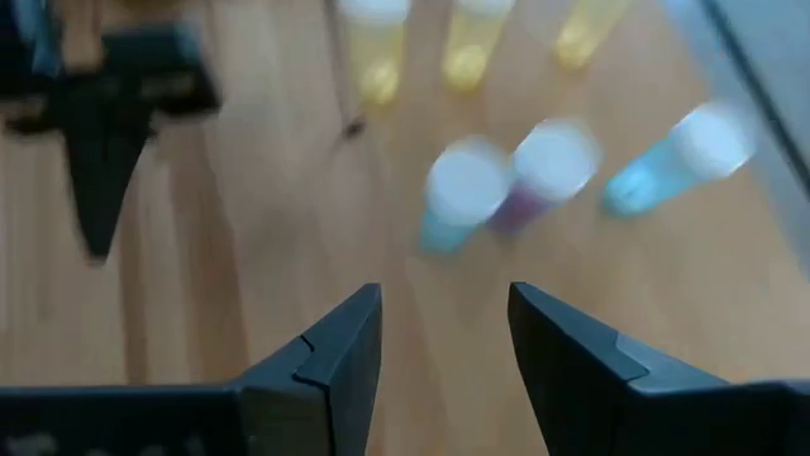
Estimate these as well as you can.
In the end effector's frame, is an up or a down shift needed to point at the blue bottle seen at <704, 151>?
up

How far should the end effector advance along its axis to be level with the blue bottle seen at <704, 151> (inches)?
about 2.1 in

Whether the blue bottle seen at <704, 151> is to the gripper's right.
yes

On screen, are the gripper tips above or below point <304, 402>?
above

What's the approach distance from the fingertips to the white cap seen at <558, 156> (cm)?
about 4.6 cm

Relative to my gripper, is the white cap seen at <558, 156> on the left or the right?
right

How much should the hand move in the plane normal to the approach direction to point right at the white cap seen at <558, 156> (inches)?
right by 1.6 in; up by 1.2 in

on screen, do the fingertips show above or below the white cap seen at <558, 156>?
below

